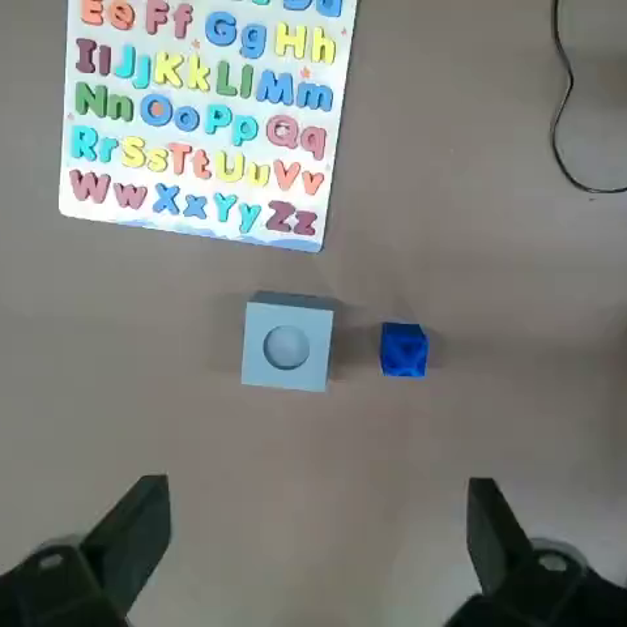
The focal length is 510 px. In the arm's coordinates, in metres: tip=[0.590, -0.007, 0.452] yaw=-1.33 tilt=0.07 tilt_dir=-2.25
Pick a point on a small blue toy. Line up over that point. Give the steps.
Small blue toy: pixel (405, 345)
Where the gripper would land: (330, 293)
Offset right in the image ≈ 0.080 m
Offset up in the image ≈ -0.048 m
Image right, in the arm's axes = (cos(yaw), sin(yaw)) = (cos(-1.33), sin(-1.33)) = (0.238, -0.971)
Image up, in the arm's axes = (-sin(yaw), cos(yaw)) = (0.971, 0.238)
Move = offset right × image right + offset up × image up = 0.080 × (0.238, -0.971) + (-0.048) × (0.971, 0.238) = (-0.028, -0.089) m
New position = tip + move = (0.590, -0.007) + (-0.028, -0.089) = (0.562, -0.096) m
Length of the move = √((-0.028)² + (-0.089)²) = 0.093 m
Lined up before moving (within 0.02 m)? 0.093 ≥ 0.02, so no
